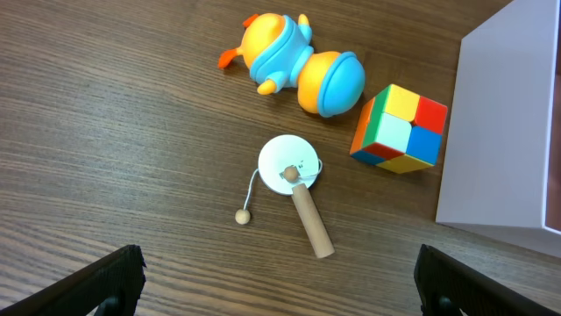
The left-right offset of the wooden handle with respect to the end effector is 3 cm right.
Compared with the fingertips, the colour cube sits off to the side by 9 cm right.
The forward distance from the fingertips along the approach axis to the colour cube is 12 cm.
